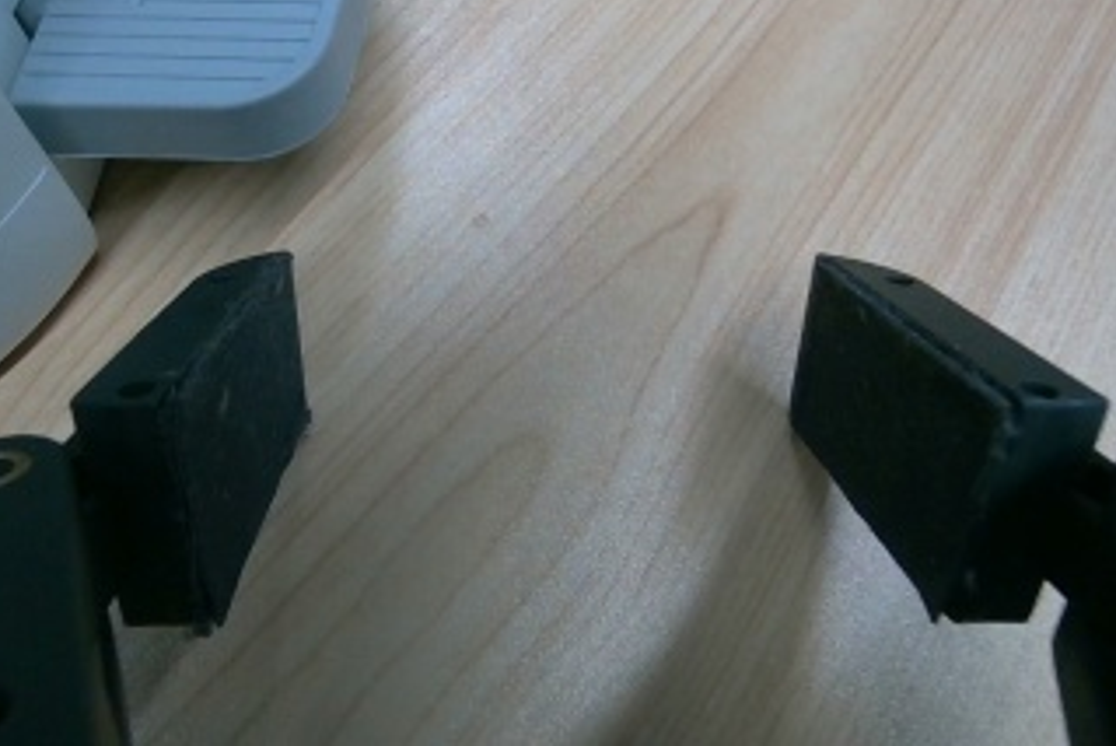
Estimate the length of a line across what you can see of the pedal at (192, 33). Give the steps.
True span ≈ 4.1 cm
Edges: (33, 33), (362, 33)
Span in the image = 362 - 33 = 329 px
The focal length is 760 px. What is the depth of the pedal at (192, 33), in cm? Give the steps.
Depth = focal length · true span / span in the image = 760 · 4.1 / 329 = 9.5 cm
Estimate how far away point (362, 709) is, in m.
0.09
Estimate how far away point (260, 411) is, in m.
0.08
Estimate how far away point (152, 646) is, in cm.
9.1
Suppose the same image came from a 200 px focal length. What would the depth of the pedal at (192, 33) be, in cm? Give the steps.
Depth = focal length · true span / span in the image = 200 · 4.1 / 329 = 2.5 cm
